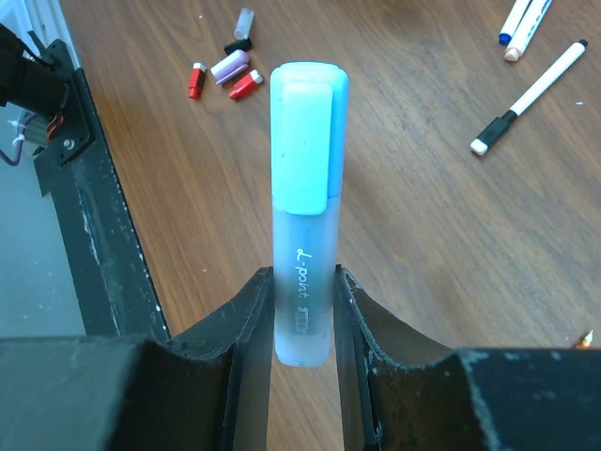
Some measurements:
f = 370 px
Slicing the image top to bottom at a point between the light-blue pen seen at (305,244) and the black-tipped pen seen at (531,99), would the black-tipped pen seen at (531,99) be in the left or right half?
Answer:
right
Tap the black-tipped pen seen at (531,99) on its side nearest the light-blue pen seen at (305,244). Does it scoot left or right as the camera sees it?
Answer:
right
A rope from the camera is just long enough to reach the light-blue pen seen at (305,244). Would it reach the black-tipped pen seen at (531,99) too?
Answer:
no
